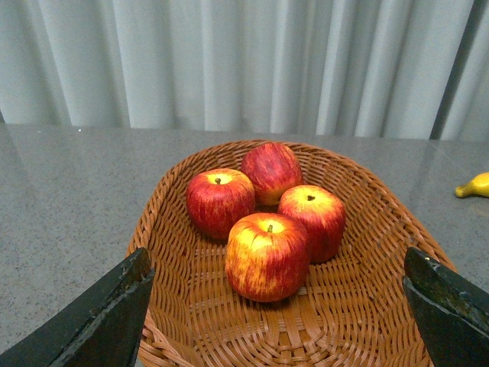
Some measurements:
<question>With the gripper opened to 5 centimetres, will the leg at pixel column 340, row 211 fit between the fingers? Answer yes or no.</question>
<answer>Leg not found</answer>
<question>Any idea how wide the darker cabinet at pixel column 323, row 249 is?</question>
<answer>No darker cabinet in this image</answer>
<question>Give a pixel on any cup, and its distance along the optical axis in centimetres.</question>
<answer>Can't see any cup</answer>
